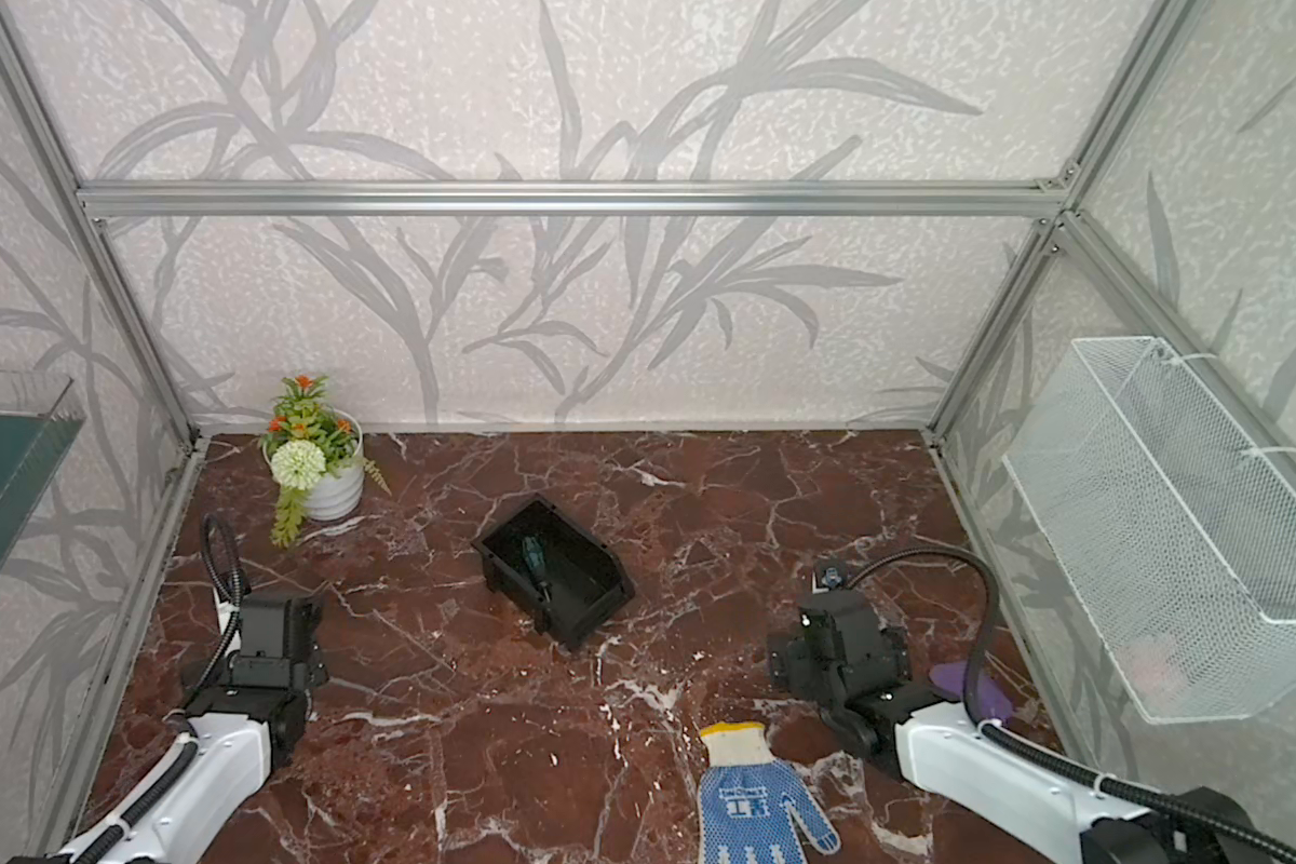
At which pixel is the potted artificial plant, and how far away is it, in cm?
(311, 449), 99.0 cm
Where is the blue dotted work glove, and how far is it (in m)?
(754, 810), 0.861 m
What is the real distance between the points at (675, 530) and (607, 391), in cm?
25.4
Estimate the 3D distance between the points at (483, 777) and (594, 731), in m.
0.14
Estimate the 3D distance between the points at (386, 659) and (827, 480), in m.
0.69
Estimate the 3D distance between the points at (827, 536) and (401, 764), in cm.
65.1
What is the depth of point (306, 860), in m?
0.84
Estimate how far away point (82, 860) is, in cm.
44.9
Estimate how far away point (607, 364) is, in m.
1.20
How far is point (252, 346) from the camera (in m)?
1.16
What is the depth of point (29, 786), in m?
0.90
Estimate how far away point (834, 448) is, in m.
1.22
